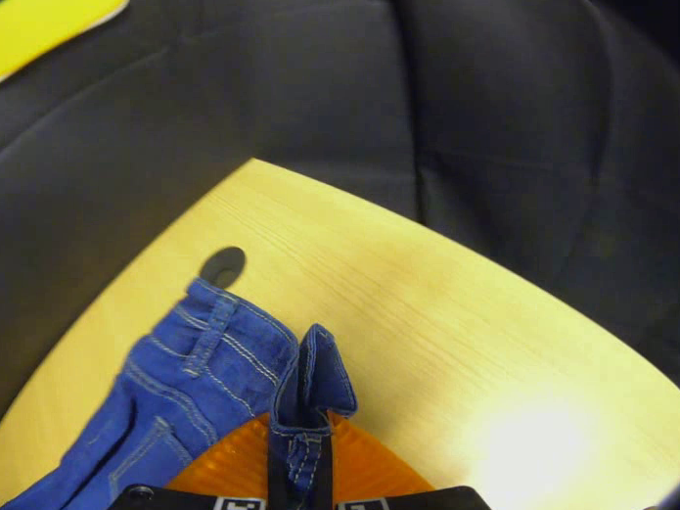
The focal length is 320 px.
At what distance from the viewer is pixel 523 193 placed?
362 millimetres

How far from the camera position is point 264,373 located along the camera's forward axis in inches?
7.15

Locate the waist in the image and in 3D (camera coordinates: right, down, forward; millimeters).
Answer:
(190, 383), at (-100, 98, 177)

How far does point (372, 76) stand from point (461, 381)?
0.38m

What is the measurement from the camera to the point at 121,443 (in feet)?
0.47

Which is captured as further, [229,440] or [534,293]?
[534,293]

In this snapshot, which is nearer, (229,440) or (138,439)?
(229,440)

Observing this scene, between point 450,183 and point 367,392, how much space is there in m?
0.37

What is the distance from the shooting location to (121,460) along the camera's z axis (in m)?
0.13

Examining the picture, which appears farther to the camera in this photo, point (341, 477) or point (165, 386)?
point (165, 386)

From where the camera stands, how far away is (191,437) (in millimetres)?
153

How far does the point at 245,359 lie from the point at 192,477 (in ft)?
0.42

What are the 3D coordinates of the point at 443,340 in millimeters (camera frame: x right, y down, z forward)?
(75, 65, 204)

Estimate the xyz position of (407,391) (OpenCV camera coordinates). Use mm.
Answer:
(47, 98, 183)

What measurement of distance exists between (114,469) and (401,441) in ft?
0.67

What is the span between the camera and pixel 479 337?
0.20 metres

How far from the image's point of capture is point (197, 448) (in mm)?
147

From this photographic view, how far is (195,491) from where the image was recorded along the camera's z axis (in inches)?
2.15
